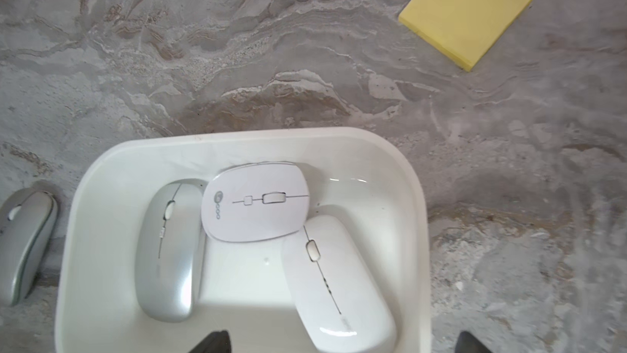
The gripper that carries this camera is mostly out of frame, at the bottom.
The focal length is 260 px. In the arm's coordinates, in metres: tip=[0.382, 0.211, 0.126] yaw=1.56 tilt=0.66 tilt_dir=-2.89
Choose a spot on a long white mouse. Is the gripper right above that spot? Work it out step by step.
Long white mouse: pixel (339, 294)
Spot straight below the gripper: (368, 299)
Offset right in the image ~ -0.020 m
Offset up in the image ~ 0.002 m
Image right, in the arm's axes = (cos(yaw), sin(yaw)) = (cos(1.56), sin(1.56)) = (0.011, 1.000)
Image up, in the arm's axes = (-sin(yaw), cos(yaw)) = (-1.000, 0.011)
Move = offset right * image right + offset up * image up = -0.020 * (0.011, 1.000) + 0.002 * (-1.000, 0.011) = (-0.002, -0.020) m
Goal = tip + move = (0.382, 0.211) + (-0.002, -0.020) = (0.380, 0.191) m
Length of the move = sqrt((-0.002)**2 + (-0.020)**2) = 0.02010 m
Lined up (within 0.02 m)? 0.02010 >= 0.02, so no
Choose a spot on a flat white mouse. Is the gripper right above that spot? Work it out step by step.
Flat white mouse: pixel (256, 203)
Spot straight below the gripper: (368, 299)
Offset right in the image ~ -0.085 m
Offset up in the image ~ 0.063 m
Image right, in the arm's axes = (cos(yaw), sin(yaw)) = (cos(1.56), sin(1.56)) = (0.011, 1.000)
Image up, in the arm's axes = (-sin(yaw), cos(yaw)) = (-1.000, 0.011)
Move = offset right * image right + offset up * image up = -0.085 * (0.011, 1.000) + 0.063 * (-1.000, 0.011) = (-0.064, -0.084) m
Goal = tip + move = (0.382, 0.211) + (-0.064, -0.084) = (0.318, 0.127) m
Length of the move = sqrt((-0.064)**2 + (-0.084)**2) = 0.106 m
Lined up (within 0.02 m)? 0.106 >= 0.02, so no
